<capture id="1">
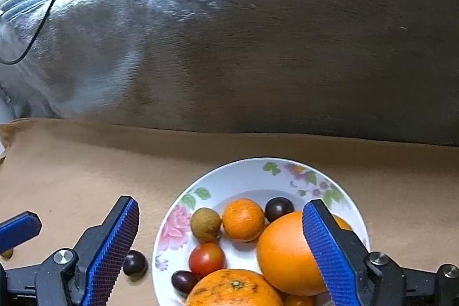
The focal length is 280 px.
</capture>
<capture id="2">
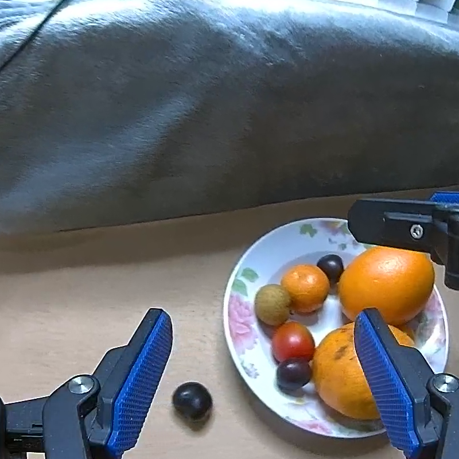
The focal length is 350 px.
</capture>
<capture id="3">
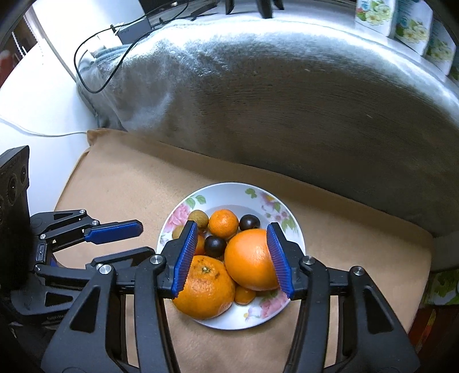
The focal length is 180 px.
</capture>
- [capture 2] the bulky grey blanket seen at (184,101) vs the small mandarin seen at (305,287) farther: The small mandarin.
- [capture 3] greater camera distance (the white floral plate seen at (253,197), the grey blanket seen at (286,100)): The white floral plate.
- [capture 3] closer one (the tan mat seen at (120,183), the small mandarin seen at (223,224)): The small mandarin.
